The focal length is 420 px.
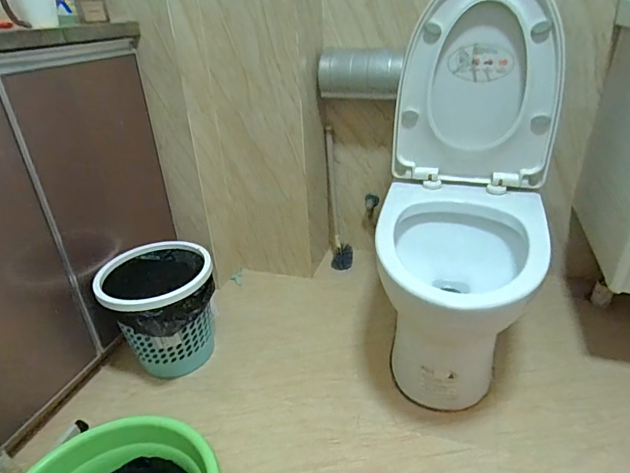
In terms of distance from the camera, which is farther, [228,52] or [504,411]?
[228,52]

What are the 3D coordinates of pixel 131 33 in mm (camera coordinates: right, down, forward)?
(-439, -486, 1030)

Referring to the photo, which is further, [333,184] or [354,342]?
[333,184]

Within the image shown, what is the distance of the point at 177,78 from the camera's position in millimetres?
1079

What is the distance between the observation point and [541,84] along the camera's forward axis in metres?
0.888

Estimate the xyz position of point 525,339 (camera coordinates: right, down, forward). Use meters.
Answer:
(0.559, 0.272, 1.111)

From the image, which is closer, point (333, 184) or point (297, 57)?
point (297, 57)

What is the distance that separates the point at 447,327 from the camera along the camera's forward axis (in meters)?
0.902

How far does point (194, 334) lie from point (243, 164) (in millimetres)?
520

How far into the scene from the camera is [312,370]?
107.4cm

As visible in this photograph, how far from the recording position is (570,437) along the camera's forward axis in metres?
0.887

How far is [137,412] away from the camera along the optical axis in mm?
995

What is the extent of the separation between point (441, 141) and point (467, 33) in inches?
9.30

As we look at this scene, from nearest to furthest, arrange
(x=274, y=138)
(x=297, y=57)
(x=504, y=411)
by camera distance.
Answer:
(x=504, y=411) → (x=297, y=57) → (x=274, y=138)

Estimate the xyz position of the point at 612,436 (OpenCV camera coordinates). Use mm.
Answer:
(626, 421, 876)

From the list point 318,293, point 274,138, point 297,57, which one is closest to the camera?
point 297,57

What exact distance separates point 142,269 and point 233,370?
1.144 feet

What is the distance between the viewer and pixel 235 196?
52.79 inches

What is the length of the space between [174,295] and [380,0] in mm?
923

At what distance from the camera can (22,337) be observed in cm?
88.2

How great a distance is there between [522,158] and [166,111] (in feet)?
2.967

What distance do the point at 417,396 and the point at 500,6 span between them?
0.851m

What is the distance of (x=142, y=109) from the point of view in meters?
1.135
